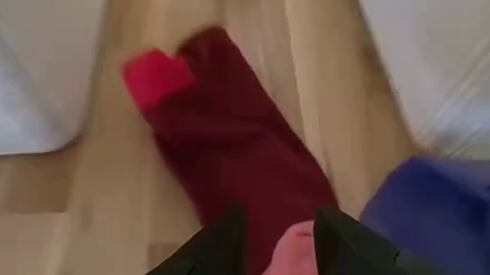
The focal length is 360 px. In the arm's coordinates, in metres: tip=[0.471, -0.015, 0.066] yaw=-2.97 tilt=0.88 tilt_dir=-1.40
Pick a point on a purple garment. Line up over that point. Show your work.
Purple garment: pixel (471, 222)
Spot straight below the gripper: (274, 273)
Offset right in the image ≈ 0.088 m
Offset up in the image ≈ 0.017 m
Image right, in the arm's axes = (cos(yaw), sin(yaw)) = (cos(-2.97), sin(-2.97)) = (-0.985, -0.171)
Image up, in the arm's axes = (-sin(yaw), cos(yaw)) = (0.171, -0.985)
Move = offset right · image right + offset up · image up = 0.088 · (-0.985, -0.171) + 0.017 · (0.171, -0.985) = (-0.084, -0.032) m
New position = tip + move = (0.471, -0.015) + (-0.084, -0.032) = (0.387, -0.047) m
Distance to move = √((-0.084)² + (-0.032)²) = 0.090 m
Lined up before the move (within 0.02 m)? 0.090 ≥ 0.02, so no
